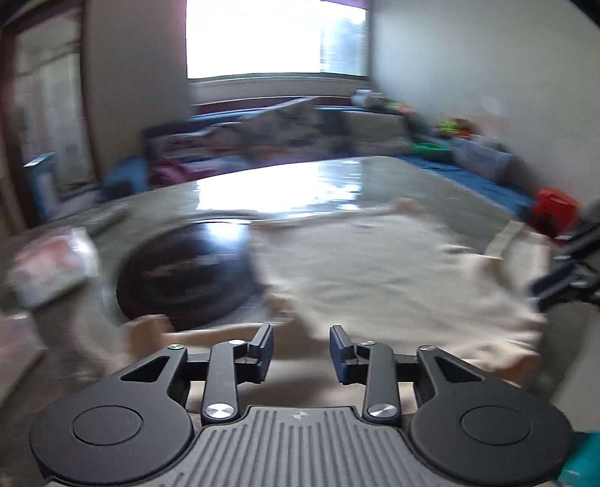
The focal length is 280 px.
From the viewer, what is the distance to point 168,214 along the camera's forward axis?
0.455 metres

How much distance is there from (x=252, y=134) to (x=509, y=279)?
1808 mm

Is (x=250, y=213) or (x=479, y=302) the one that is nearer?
(x=479, y=302)

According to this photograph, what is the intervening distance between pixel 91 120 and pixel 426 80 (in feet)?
9.335

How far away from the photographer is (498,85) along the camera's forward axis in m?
1.412

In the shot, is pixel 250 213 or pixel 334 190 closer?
pixel 250 213

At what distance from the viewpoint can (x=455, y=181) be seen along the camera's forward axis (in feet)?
5.155

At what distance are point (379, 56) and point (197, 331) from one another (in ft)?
11.128

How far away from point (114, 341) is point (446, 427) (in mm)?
288

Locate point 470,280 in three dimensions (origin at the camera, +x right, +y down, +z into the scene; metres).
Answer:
(0.205, 0.020, 0.292)

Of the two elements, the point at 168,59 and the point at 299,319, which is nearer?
the point at 299,319

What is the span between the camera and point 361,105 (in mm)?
2180

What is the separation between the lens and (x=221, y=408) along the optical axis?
0.063 m

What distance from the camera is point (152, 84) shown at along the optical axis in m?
1.421

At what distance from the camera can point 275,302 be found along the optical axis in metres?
0.267

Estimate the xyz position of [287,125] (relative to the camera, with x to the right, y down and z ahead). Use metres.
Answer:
(-0.093, -0.977, 1.798)

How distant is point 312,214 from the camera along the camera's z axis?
1.382 feet

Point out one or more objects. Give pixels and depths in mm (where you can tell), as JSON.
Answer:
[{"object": "sleeve", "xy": [149, 329]}, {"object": "black round hob", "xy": [183, 281], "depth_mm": 310}, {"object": "red stool", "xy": [555, 213]}]
